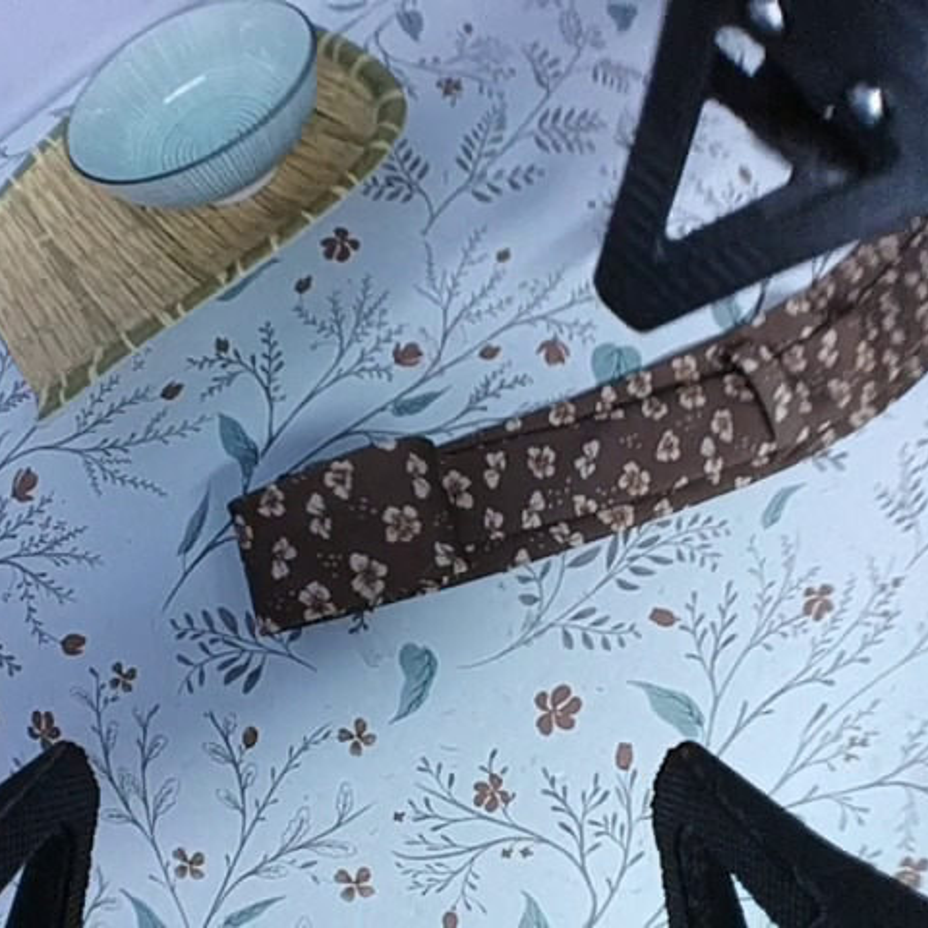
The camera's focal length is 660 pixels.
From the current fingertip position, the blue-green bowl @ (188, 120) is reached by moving 8.7 centimeters to the left, 11.0 centimeters up and 24.9 centimeters forward.
